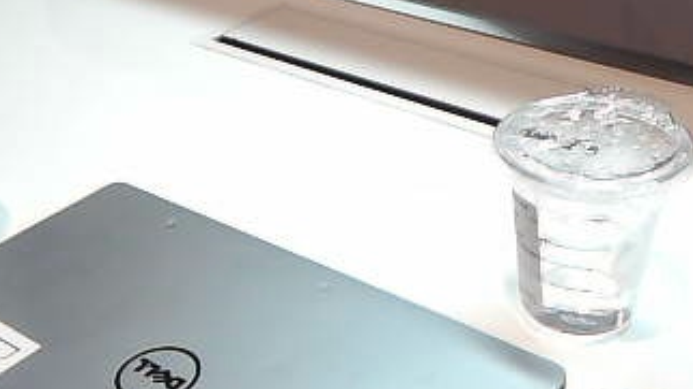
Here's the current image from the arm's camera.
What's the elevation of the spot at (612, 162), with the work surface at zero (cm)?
Approximately 10.6 cm
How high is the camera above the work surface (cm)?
Approximately 33.1 cm
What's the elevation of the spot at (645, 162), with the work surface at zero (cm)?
Approximately 10.6 cm
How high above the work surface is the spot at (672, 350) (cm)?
Approximately 0.0 cm
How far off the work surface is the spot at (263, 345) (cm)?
Approximately 2.1 cm
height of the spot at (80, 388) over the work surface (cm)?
Approximately 2.0 cm
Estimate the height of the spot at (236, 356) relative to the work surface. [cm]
Approximately 2.0 cm
